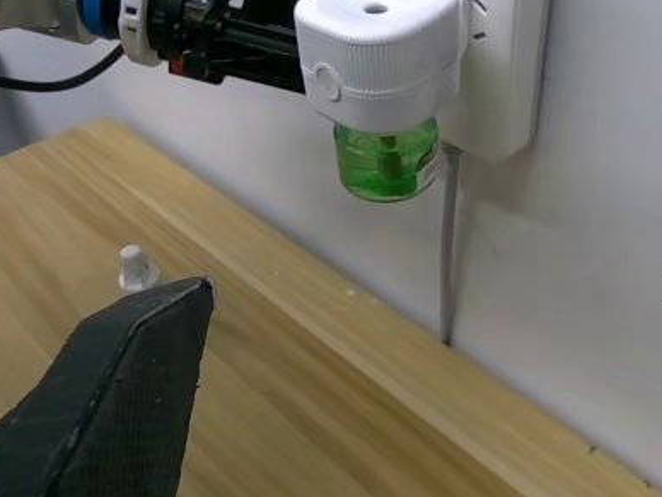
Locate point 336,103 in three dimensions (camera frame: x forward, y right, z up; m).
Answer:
(0.246, 0.002, 0.054)

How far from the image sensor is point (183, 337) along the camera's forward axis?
0.308ft

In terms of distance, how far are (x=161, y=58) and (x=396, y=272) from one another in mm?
231

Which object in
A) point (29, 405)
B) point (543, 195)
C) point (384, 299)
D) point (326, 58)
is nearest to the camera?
point (29, 405)

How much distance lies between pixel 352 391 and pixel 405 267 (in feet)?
0.307

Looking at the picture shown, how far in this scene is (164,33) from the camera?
0.995 feet

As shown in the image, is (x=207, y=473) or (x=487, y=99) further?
(x=207, y=473)

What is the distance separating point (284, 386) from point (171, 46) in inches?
9.31

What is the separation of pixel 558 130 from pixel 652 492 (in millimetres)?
221

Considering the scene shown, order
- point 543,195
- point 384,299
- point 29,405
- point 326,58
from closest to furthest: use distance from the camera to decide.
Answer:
1. point 29,405
2. point 326,58
3. point 543,195
4. point 384,299

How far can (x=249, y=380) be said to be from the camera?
45.6cm

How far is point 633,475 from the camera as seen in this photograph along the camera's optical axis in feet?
1.249

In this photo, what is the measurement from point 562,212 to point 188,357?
0.898 feet

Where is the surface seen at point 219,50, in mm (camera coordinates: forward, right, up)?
(302, -50, 89)

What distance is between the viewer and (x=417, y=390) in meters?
0.438

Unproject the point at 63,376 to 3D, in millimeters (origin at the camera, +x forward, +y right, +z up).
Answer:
(73, -28, -13)

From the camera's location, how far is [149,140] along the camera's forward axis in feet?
2.386

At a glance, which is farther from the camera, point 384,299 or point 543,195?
point 384,299

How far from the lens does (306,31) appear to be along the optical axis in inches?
9.22

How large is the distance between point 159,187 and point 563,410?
0.411 metres

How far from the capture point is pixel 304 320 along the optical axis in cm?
49.1

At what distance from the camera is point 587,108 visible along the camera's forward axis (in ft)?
0.940

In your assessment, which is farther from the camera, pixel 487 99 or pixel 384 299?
pixel 384 299
